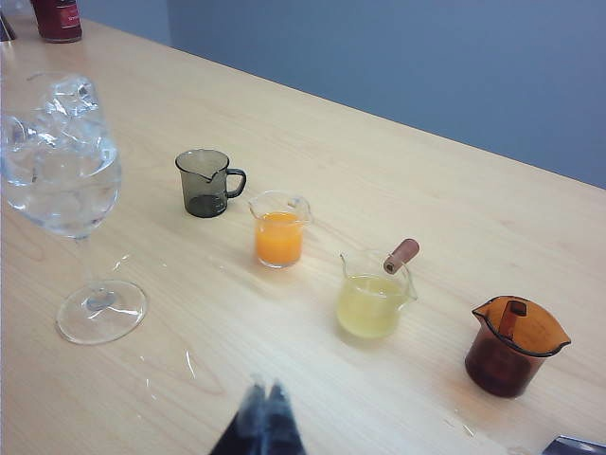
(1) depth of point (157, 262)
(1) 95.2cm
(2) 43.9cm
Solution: 2
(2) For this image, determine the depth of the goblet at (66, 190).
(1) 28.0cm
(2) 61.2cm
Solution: 1
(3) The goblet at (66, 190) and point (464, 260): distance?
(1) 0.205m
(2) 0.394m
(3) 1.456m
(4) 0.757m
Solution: 2
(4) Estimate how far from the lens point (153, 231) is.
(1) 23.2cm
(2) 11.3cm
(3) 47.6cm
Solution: 3
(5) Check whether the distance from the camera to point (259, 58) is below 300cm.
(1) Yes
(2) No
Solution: 1
